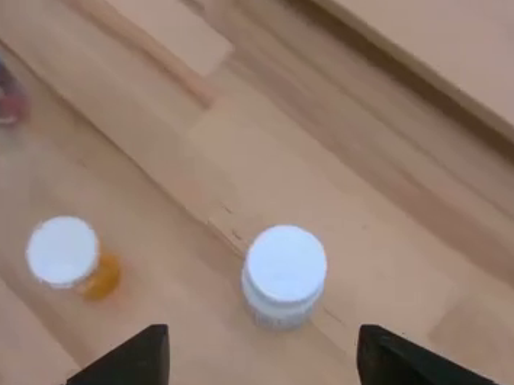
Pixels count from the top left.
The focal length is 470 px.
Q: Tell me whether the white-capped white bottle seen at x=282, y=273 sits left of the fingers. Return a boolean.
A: False
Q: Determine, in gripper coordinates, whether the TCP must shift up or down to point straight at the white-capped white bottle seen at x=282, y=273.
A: Down
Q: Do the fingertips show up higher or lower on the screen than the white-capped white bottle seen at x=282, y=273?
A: Lower
